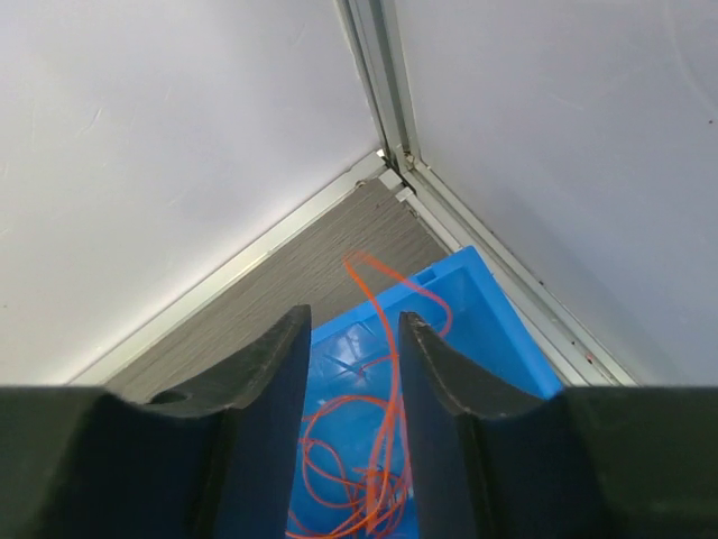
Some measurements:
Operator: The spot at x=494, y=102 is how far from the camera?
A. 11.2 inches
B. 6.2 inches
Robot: A.
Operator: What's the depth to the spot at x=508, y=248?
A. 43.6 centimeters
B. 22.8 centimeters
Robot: A.
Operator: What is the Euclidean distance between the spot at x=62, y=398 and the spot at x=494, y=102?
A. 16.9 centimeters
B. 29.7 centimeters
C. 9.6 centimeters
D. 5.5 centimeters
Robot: B.
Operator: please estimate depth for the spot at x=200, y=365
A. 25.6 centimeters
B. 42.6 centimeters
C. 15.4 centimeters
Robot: B.
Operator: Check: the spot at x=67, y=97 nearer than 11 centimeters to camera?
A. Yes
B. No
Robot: B.
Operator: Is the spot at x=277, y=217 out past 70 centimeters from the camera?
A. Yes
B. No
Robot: B.
